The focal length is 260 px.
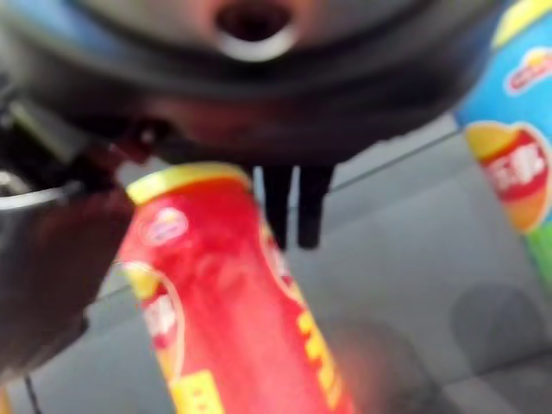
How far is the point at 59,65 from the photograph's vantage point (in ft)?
0.14

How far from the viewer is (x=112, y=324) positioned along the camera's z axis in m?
0.32

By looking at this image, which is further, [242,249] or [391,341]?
[391,341]

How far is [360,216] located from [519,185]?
15.4cm

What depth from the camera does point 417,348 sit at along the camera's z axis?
8.81 inches

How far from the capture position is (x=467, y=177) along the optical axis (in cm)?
22.3

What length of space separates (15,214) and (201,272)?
0.05 m

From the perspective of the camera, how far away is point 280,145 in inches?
2.61

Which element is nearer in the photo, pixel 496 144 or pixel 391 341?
pixel 496 144

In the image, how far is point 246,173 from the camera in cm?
11.1

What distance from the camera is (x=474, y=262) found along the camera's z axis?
8.53 inches

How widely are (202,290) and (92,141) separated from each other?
0.185 ft

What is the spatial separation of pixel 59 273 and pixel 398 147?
255mm

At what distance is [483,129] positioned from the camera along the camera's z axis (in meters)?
0.10

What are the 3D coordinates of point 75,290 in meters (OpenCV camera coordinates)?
(-0.062, 0.023, 0.082)

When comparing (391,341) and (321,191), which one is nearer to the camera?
(321,191)

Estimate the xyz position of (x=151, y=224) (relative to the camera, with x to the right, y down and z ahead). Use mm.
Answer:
(-47, 3, 99)
